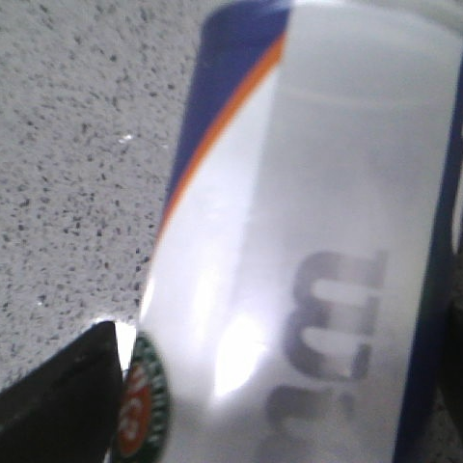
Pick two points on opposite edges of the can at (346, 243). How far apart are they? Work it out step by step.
True size ≈ 6.2 cm
Edges: (164, 212), (453, 262)
Size in the image = √((453 − 164)² + (262 − 212)²) = 293 px
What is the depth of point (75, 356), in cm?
9.4
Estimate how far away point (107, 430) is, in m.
0.10
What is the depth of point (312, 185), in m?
0.09
